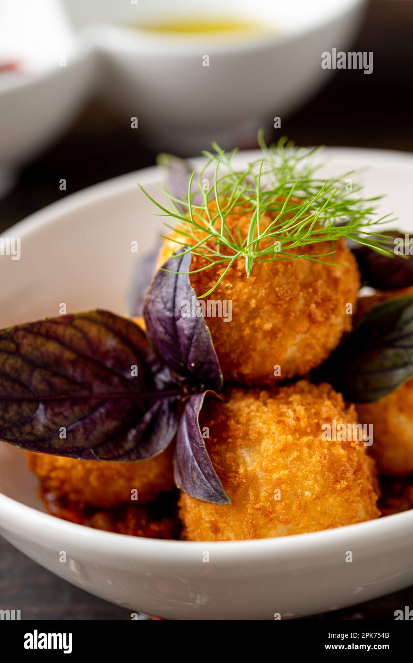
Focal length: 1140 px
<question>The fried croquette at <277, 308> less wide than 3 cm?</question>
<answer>no</answer>
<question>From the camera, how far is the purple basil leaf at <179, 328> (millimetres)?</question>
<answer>The purple basil leaf at <179, 328> sits 246 mm from the camera.</answer>
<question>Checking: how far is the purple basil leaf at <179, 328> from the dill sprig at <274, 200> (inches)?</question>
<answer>The real-world distance between the purple basil leaf at <179, 328> and the dill sprig at <274, 200> is approximately 1.6 in.</answer>
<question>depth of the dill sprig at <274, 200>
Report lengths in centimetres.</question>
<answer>The distance from the camera to the dill sprig at <274, 200> is 26.1 cm.</answer>
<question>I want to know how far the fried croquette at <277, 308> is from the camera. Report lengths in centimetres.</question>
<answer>The fried croquette at <277, 308> has a depth from the camera of 25.2 cm.</answer>
